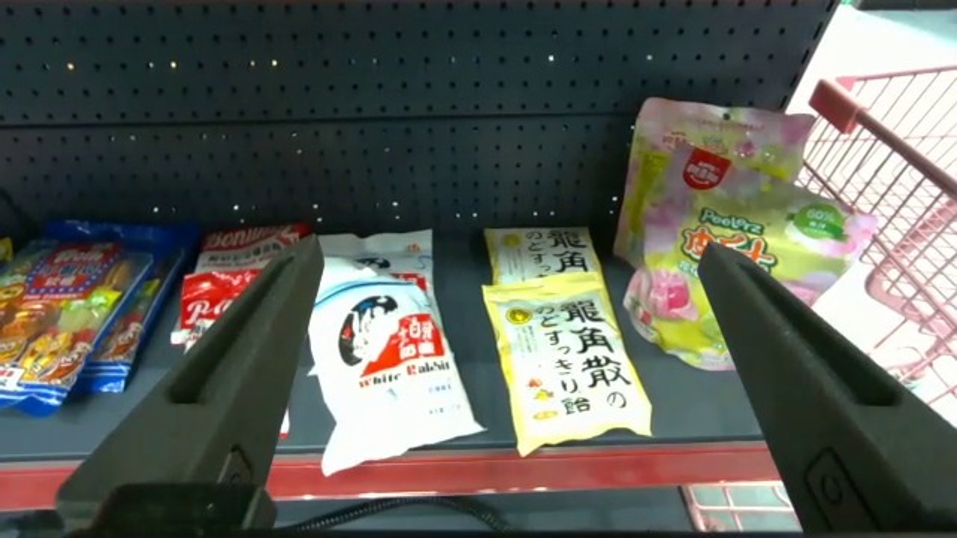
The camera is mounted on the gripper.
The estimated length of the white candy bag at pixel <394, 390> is 19 cm.
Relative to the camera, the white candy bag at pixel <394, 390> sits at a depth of 42 cm.
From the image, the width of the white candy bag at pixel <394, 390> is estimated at 12 cm.
